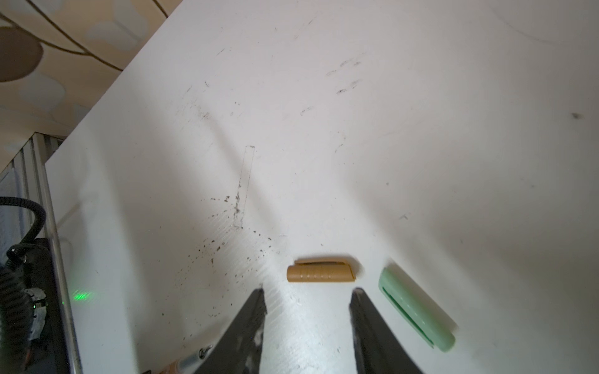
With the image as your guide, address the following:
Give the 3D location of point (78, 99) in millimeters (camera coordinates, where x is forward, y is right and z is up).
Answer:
(403, -440, 147)

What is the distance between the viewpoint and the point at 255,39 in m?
0.266

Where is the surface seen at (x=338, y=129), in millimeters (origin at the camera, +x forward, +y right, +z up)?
(206, 31, 48)

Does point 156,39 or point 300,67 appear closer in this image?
point 300,67

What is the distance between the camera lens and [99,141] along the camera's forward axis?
334 millimetres

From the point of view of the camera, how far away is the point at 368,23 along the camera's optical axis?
21.9 cm

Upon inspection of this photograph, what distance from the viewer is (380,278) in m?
0.161

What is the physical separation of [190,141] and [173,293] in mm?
169

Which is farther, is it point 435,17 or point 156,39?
point 156,39

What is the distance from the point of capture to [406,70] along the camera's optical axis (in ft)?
0.642

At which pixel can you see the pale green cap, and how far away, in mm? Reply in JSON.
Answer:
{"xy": [415, 312], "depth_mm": 149}

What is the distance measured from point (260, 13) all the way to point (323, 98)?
0.158m

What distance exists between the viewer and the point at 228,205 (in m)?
0.230

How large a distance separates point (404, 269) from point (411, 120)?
0.388 ft

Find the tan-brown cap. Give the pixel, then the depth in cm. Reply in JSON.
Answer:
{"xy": [319, 273], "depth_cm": 17.5}

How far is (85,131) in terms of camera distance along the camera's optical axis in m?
0.352

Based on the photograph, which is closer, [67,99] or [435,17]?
[435,17]

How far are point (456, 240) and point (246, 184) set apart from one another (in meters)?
0.194

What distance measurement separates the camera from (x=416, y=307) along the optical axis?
149mm
